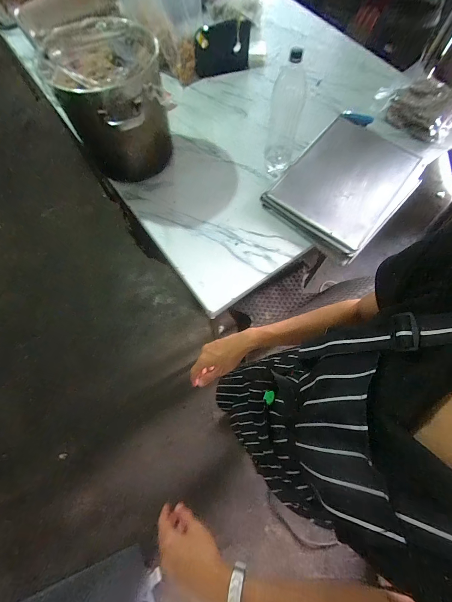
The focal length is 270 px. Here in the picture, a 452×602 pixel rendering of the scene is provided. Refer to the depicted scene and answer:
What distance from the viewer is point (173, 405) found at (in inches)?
51.52

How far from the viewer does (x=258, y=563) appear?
108.3 cm

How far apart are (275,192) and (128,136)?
46.1cm

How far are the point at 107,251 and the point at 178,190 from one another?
2.847ft

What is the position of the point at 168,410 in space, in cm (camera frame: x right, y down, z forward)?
(-27.9, 52.9, 130.3)

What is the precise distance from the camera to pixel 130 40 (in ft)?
2.367

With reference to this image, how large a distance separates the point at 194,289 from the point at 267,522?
3.529 ft

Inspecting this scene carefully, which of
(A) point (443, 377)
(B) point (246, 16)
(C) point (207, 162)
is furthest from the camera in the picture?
(B) point (246, 16)

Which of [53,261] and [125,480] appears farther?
[53,261]

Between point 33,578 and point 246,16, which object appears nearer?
point 33,578

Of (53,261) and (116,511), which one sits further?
(53,261)

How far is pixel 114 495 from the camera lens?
3.851ft

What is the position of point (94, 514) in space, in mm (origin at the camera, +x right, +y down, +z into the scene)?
(-556, 903, 1141)

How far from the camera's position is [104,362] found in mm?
1344

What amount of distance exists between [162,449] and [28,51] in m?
1.806

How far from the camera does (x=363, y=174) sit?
2.886 feet

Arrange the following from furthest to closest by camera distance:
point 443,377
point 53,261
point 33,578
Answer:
1. point 53,261
2. point 33,578
3. point 443,377

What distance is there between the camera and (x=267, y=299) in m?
1.063

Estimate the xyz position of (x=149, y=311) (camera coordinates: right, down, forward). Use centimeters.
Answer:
(-41.9, 5.7, 147.2)

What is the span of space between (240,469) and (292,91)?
143.2cm

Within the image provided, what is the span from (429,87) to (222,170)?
807mm

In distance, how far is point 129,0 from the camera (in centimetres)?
95.8

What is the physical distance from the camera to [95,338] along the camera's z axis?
1381 millimetres
